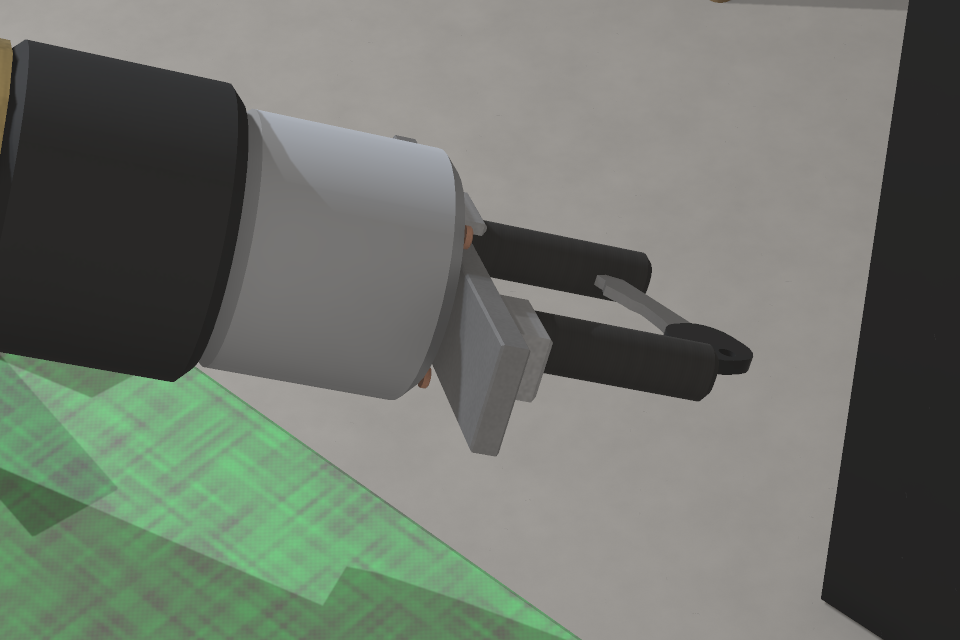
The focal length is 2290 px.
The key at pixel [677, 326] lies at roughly 0.51 meters from the camera.
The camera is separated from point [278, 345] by 0.47 meters.
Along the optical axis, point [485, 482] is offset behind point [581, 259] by 1.27 meters.
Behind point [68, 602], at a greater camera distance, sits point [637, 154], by 1.44 meters.
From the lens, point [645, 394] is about 1.86 meters away.
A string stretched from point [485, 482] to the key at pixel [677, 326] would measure 1.30 meters.
